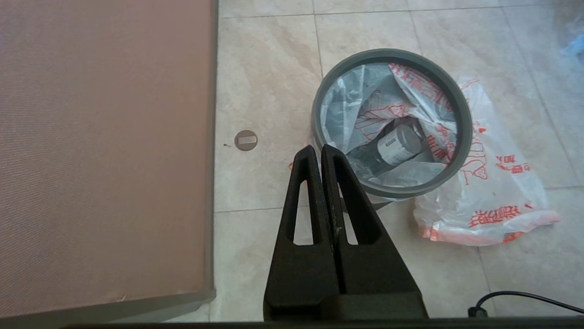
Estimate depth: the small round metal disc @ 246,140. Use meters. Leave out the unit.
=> 0.766
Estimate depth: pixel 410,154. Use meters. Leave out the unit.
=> 0.556
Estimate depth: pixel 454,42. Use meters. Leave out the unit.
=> 0.908
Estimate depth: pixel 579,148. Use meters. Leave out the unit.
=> 0.780
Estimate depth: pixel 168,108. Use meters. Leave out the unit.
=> 0.540
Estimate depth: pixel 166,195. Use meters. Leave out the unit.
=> 0.493
